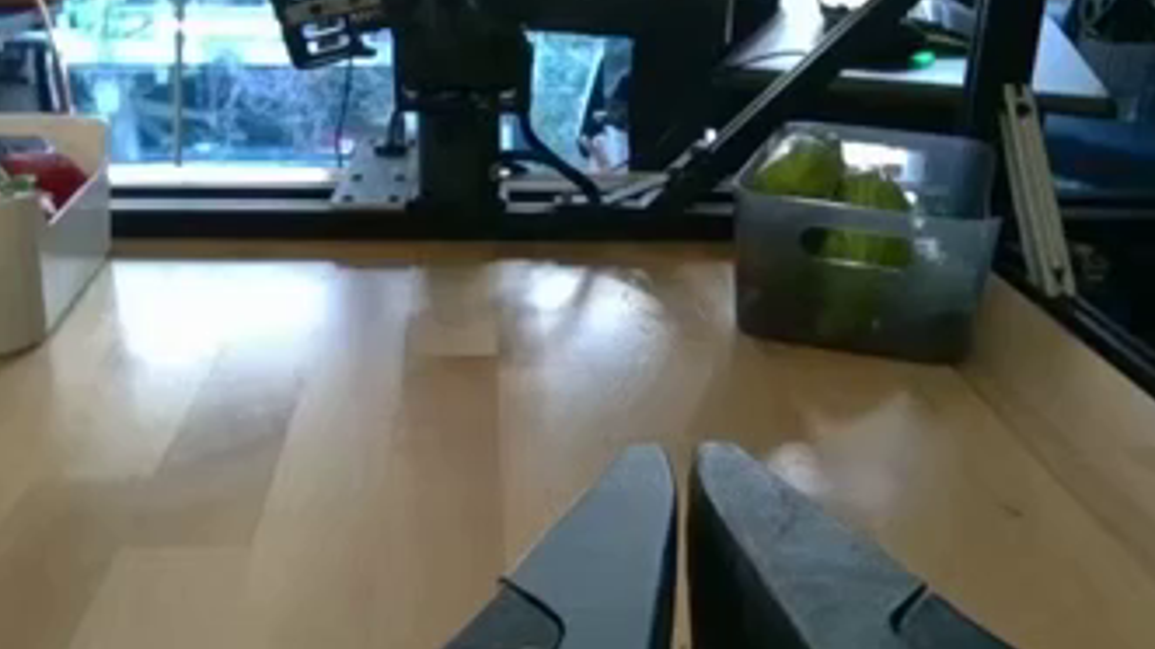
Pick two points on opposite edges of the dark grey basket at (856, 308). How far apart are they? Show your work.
True size ≈ 13.0 cm
Edge pixels: (739, 227), (992, 255)
Size in pixels = √((992 - 739)² + (255 - 227)²) = 255 px
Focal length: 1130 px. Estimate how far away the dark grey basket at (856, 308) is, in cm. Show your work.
Distance from the camera = focal length × true size / size in pixels = 1130 × 13.0 / 255 = 57.6 cm
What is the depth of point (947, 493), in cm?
47.8
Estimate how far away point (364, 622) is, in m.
0.382
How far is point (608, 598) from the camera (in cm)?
7.0
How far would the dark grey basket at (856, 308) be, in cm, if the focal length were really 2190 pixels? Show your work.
Distance from the camera = focal length × true size / size in pixels = 2190 × 13.0 / 255 = 111.6 cm
